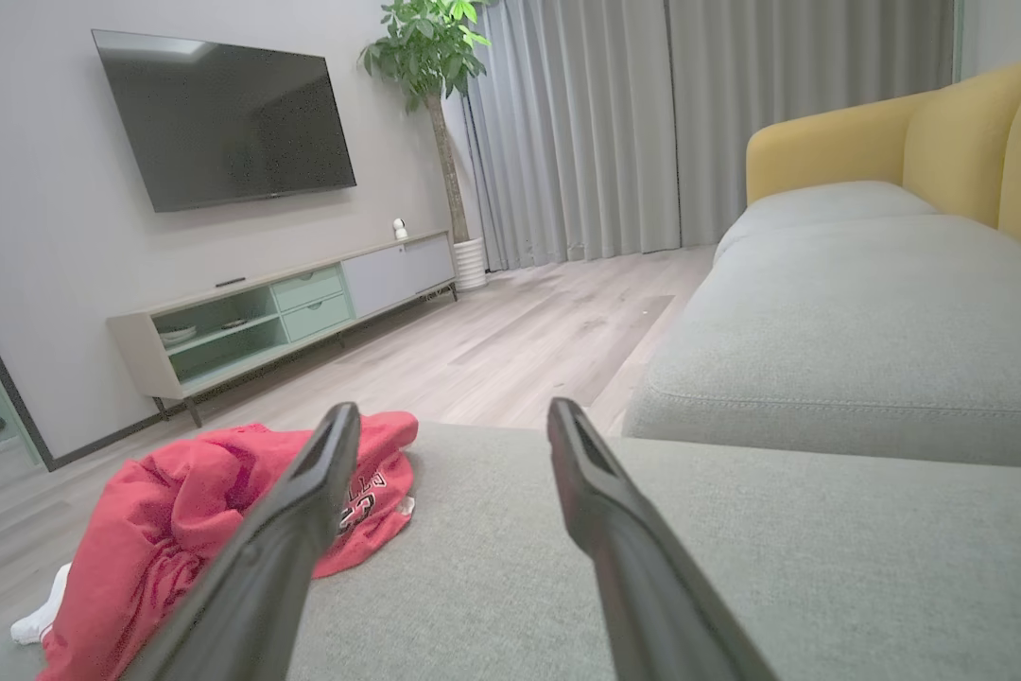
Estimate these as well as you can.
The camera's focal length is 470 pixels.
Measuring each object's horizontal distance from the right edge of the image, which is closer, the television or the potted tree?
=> the potted tree
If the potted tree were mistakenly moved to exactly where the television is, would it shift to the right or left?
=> left
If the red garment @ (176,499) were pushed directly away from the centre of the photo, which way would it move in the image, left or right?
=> left
